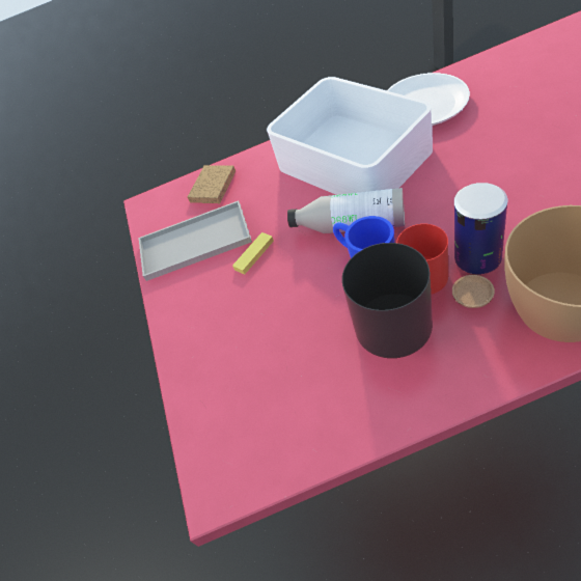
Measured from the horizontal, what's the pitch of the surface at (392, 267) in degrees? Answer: 90°
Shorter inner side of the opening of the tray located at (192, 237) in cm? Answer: 9.4 cm
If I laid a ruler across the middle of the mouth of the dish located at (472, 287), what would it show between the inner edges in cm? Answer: 5.0 cm
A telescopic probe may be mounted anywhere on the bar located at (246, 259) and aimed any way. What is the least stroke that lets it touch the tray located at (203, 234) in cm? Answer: 1.2 cm
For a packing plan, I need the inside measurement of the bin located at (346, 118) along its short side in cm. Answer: 17.1 cm
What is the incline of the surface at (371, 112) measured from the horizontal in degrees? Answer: 90°
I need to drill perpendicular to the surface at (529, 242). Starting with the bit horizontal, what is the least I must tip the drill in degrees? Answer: 9°
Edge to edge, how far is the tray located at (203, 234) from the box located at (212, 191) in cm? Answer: 2.6 cm
